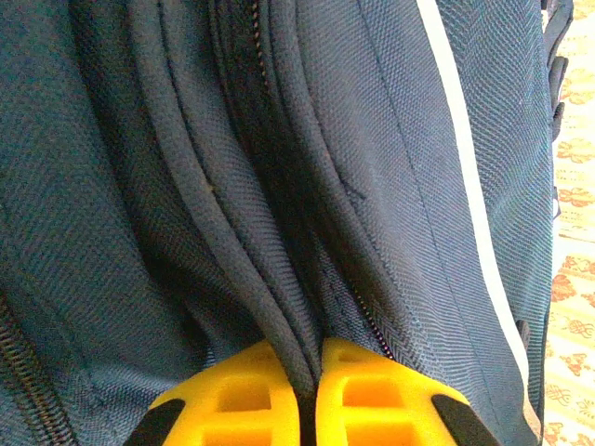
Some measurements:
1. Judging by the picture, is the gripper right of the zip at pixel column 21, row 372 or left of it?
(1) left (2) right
(2)
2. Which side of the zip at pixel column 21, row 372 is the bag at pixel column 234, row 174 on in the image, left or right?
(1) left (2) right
(2)
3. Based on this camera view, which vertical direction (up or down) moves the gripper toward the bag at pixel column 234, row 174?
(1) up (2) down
(1)
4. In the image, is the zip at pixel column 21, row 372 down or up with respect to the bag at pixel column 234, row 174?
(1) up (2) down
(2)
